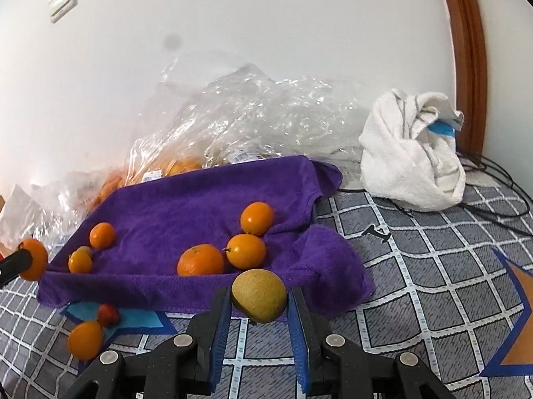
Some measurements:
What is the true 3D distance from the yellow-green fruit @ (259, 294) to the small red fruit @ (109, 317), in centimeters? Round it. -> ~16 centimeters
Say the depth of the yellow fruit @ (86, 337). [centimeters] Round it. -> Depth: 16 centimeters.
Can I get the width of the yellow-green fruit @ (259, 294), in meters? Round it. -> I'd say 0.03 meters.
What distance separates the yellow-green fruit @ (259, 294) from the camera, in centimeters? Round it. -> Looks like 11 centimeters.
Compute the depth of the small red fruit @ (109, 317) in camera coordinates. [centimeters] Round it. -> Depth: 19 centimeters.
